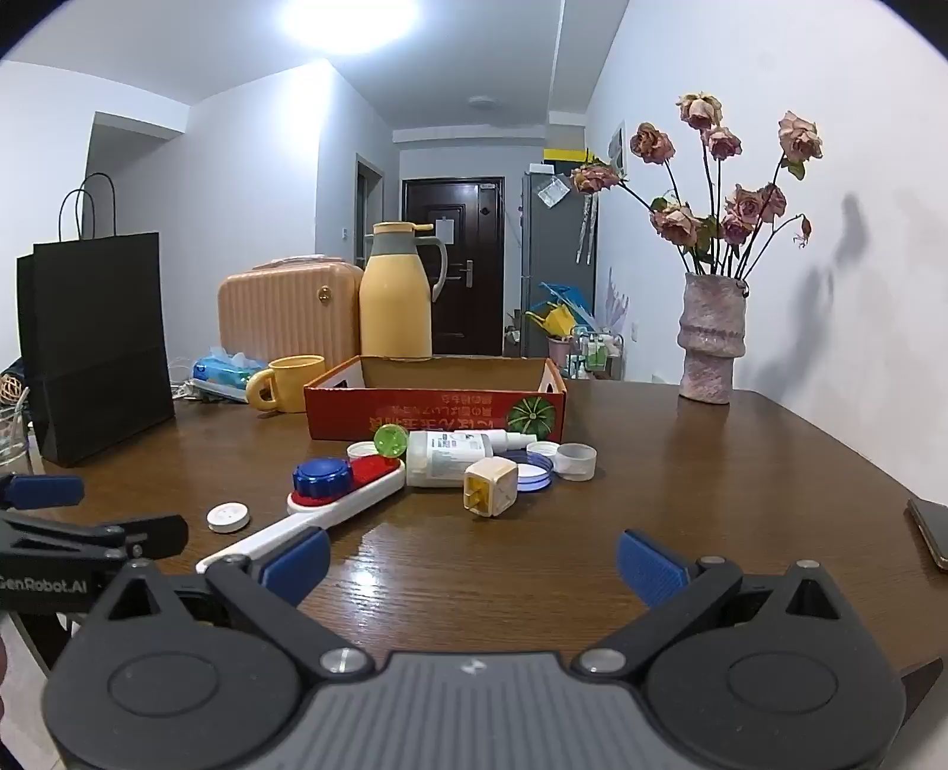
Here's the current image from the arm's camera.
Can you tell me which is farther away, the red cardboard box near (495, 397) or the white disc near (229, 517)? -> the red cardboard box
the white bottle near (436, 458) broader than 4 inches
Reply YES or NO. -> NO
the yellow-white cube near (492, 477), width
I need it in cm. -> My estimate is 4.7 centimetres.
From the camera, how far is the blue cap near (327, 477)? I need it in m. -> Maybe 0.345 metres.
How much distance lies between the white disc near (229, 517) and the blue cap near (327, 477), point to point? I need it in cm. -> Best guess: 10.6 centimetres.
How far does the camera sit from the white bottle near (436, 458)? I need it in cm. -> The white bottle near (436, 458) sits about 41.2 centimetres away.
